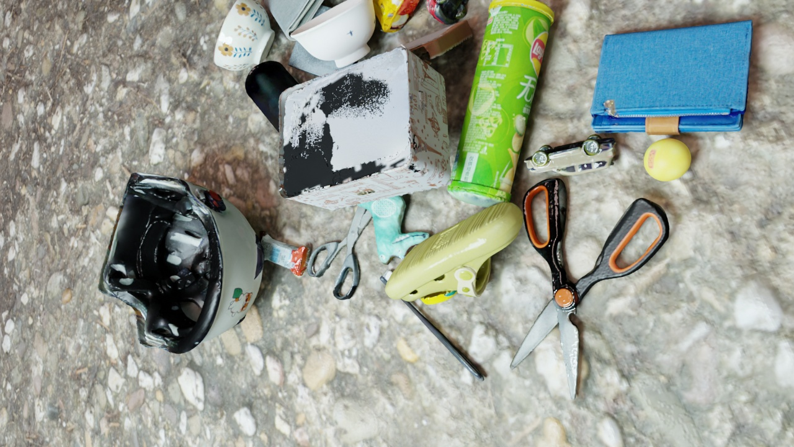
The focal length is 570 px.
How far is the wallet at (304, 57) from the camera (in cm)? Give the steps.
Opposite edges: (321, 4), (320, 76)
Real span ≈ 10.2 cm
Span in the image = √((321 − 320)² + (76 − 4)²) = 72 px
Depth = focal length × real span ÷ span in the image = 570 × 10.2 ÷ 72 = 80.8 cm
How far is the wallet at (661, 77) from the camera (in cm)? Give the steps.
Opposite edges: (595, 85), (748, 77)
Real span ≈ 14.7 cm
Span in the image = √((748 − 595)² + (85 − 77)²) = 153 px
Depth = focal length × real span ÷ span in the image = 570 × 14.7 ÷ 153 = 54.8 cm
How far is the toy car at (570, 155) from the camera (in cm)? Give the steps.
Opposite edges: (526, 167), (615, 148)
Real span ≈ 9.4 cm
Span in the image = √((615 − 526)² + (167 − 148)²) = 91 px
Depth = focal length × real span ÷ span in the image = 570 × 9.4 ÷ 91 = 58.9 cm
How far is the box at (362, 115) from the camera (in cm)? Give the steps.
Opposite edges: (278, 108), (471, 34)
Real span ≈ 23.2 cm
Span in the image = √((471 − 278)² + (108 − 34)²) = 207 px
Depth = focal length × real span ÷ span in the image = 570 × 23.2 ÷ 207 = 63.9 cm
